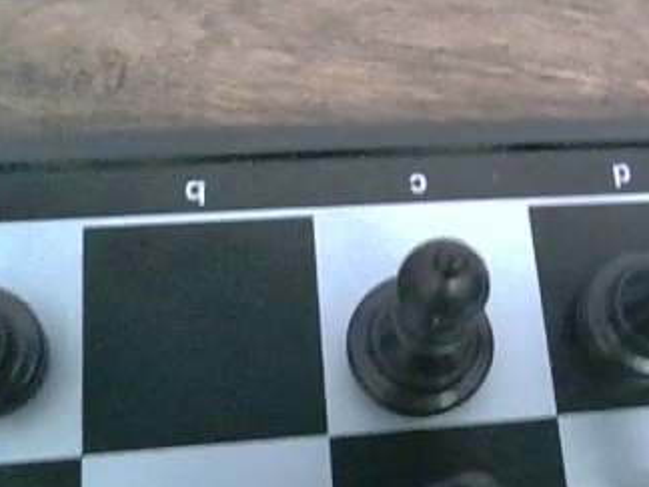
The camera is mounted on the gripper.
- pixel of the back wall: Back wall not found
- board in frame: YES
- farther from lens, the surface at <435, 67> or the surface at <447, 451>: The surface at <435, 67>
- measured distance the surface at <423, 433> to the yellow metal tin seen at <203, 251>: Not in view
